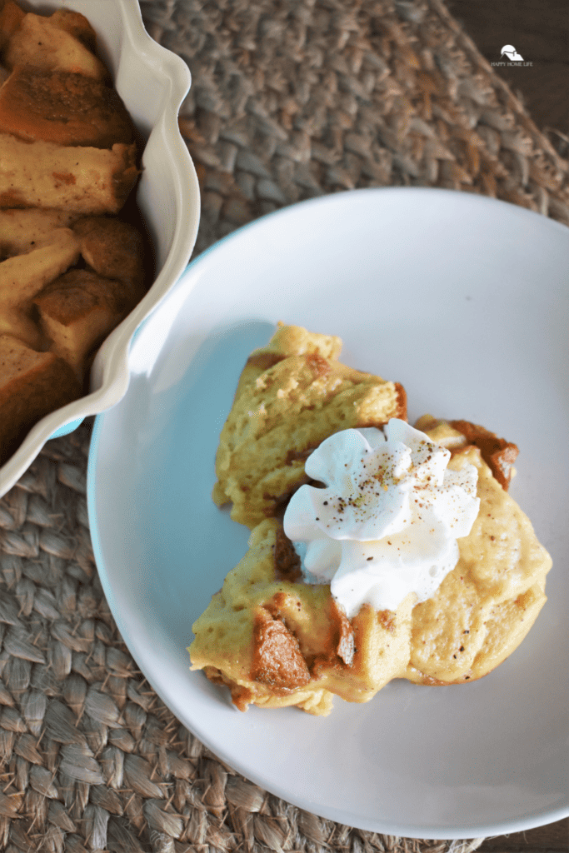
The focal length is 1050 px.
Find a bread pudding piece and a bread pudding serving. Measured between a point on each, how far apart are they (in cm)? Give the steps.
Bread pudding piece: pixel (386, 643), depth ≈ 34.4 cm
Bread pudding serving: pixel (360, 540), depth ≈ 34.1 cm
Difference in the image plane ≈ 3.5 cm
Depth difference = 34.4 - 34.1 = 0.3 cm
Distance = sqrt(difference in the image plane^2 + depth difference^2) = sqrt(3.5^2 + 0.3^2) = 3.5 cm
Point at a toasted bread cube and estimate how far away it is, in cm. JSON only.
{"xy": [78, 315], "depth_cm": 29.7}
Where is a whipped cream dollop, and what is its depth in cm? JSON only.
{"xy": [381, 516], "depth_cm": 33.8}
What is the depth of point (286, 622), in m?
0.343
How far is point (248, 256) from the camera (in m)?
0.398
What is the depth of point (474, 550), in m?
0.361
